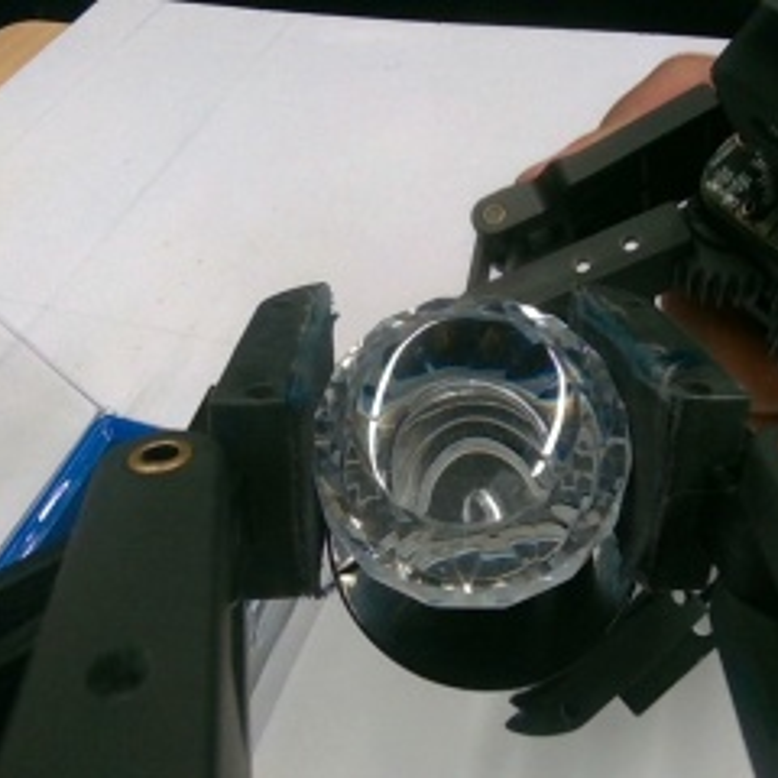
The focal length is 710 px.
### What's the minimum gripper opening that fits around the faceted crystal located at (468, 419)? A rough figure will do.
4 centimetres

